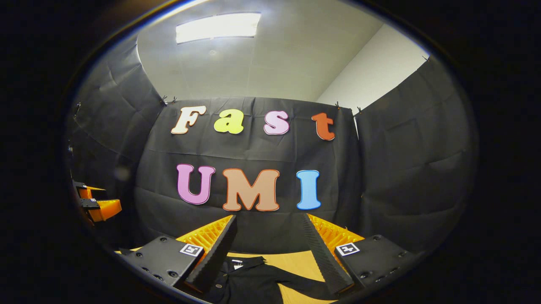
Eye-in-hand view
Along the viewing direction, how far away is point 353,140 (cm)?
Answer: Roughly 111.8 cm.
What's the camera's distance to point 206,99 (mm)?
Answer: Roughly 1138 mm.
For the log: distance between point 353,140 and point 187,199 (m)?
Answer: Roughly 1.502 m.
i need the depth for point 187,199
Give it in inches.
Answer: Roughly 33.5 in.
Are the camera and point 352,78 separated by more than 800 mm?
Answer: Yep.
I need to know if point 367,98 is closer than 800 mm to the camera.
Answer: Nope.
